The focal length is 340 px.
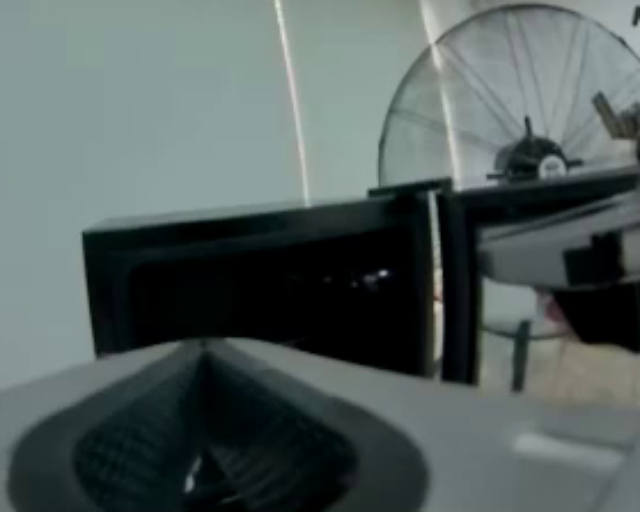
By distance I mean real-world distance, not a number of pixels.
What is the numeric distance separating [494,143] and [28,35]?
1.20 m

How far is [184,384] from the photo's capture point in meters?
0.10

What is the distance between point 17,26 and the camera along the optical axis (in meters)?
0.49

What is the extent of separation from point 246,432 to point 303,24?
5.218ft

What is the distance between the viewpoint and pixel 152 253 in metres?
0.27

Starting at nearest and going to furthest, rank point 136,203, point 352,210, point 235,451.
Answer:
point 235,451 < point 352,210 < point 136,203

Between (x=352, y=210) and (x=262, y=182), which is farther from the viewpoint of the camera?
(x=262, y=182)

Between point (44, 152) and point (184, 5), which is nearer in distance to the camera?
point (44, 152)

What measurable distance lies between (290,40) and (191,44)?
0.50m

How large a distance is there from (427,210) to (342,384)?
357mm

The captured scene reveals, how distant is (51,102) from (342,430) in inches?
36.11

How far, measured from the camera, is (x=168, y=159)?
0.88m

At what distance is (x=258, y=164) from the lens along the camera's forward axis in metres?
1.15

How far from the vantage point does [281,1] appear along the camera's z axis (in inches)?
47.30

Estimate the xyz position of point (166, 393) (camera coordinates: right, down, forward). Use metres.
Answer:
(-0.039, 0.040, 0.090)

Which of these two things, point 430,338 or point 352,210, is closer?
point 352,210

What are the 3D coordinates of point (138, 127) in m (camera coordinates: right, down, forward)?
(-0.475, -0.341, 0.799)

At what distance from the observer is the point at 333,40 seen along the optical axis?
4.844ft

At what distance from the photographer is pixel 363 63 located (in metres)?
1.67

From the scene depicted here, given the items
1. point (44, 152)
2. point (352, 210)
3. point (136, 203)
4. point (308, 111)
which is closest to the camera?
point (352, 210)

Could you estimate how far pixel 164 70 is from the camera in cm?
83.5

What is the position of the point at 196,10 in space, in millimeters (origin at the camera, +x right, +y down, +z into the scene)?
(-356, -798, 898)

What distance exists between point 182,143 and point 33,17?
1.819ft
